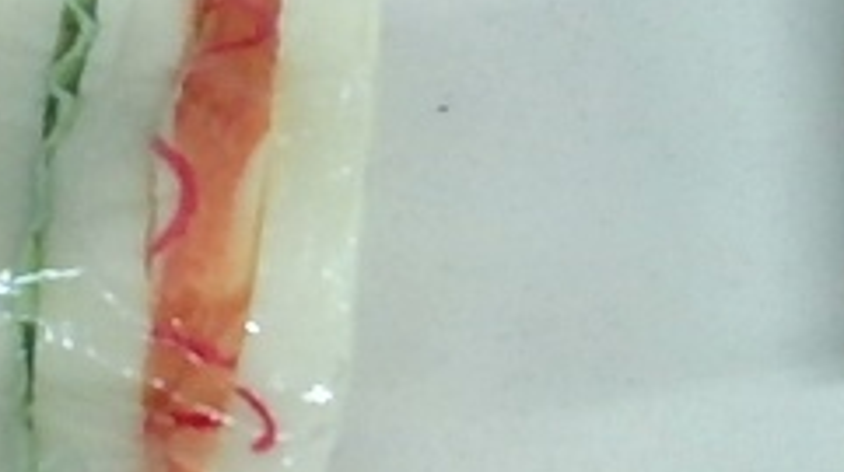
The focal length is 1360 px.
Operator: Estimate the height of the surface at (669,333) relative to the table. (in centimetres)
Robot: 0.0
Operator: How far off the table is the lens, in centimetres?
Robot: 24.5
